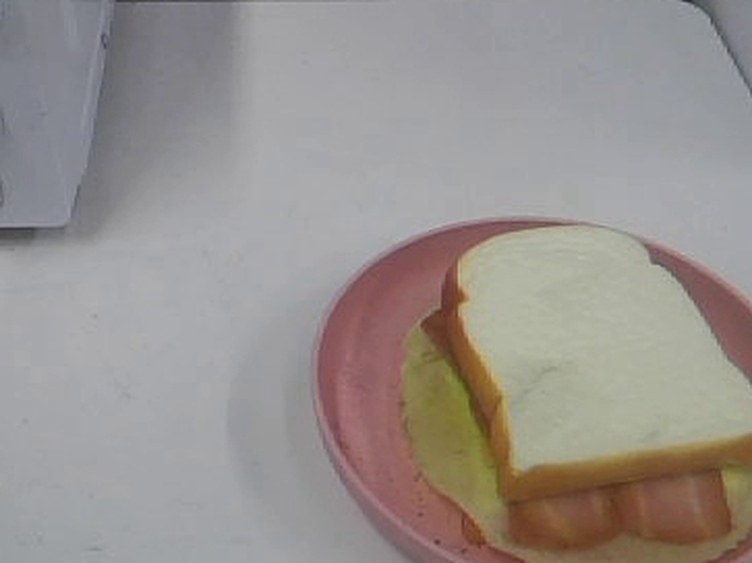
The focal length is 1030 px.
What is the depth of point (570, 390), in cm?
40.5
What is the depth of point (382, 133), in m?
0.595
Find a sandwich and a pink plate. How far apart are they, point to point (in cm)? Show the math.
Sandwich: pixel (581, 412), depth ≈ 39.7 cm
Pink plate: pixel (359, 346), depth ≈ 46.8 cm
Difference in the image plane ≈ 8.8 cm
Depth difference = 46.8 − 39.7 = 7.1 cm
Total distance = √(difference in the image plane² + depth difference²) = √(8.8² + 7.1²) = 11.3 cm
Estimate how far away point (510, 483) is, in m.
0.388
